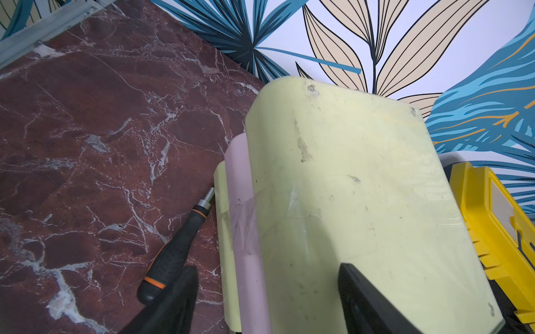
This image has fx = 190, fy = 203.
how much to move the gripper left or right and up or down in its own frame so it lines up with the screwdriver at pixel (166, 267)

left by 4.8 inches, down by 4.6 inches

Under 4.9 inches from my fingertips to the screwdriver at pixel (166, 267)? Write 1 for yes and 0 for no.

0

